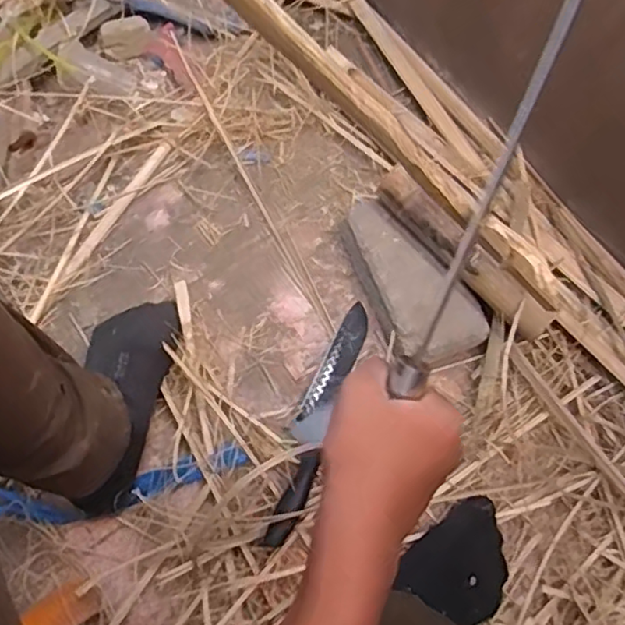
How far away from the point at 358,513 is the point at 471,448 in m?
0.389

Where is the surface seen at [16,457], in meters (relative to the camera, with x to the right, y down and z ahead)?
(-0.249, 0.122, 0.523)

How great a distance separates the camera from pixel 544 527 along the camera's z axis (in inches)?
26.85

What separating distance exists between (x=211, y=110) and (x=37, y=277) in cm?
31.0

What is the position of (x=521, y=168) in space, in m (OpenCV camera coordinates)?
(0.264, -0.182, 0.786)

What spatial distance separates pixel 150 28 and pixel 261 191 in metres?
0.292

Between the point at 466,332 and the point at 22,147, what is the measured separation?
62.2 centimetres

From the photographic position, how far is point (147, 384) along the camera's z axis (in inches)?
28.05

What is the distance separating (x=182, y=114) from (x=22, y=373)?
0.475m

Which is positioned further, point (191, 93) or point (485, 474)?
point (191, 93)

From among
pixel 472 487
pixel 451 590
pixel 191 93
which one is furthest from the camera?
pixel 191 93

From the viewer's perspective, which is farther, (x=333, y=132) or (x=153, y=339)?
(x=333, y=132)

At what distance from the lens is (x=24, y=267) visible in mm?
758

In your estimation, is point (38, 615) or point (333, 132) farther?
point (333, 132)

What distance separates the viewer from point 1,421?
1.576ft

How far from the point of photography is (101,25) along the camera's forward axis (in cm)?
86.2

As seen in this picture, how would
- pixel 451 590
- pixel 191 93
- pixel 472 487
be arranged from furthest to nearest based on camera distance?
pixel 191 93, pixel 472 487, pixel 451 590

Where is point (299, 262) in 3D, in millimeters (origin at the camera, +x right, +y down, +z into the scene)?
(-16, -64, 795)

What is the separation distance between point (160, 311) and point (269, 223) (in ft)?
0.604

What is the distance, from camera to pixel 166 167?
2.706 feet

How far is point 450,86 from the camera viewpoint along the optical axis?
2.813 ft

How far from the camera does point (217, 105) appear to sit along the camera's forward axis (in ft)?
2.712

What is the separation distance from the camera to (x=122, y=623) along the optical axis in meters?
0.636
